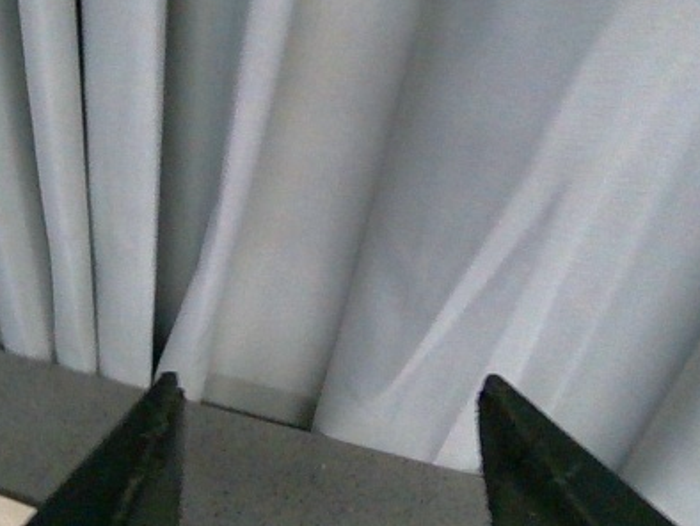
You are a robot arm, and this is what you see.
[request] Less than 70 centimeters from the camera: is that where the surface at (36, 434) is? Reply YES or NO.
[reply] YES
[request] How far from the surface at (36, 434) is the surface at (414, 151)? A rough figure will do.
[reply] approximately 30 centimeters
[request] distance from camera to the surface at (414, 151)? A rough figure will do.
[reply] approximately 31 centimeters
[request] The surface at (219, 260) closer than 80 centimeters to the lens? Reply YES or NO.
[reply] YES
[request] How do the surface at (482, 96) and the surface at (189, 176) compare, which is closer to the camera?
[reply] the surface at (482, 96)
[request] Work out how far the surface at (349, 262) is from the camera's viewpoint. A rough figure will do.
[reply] approximately 37 centimeters
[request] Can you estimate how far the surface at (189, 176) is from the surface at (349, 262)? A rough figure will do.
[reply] approximately 9 centimeters
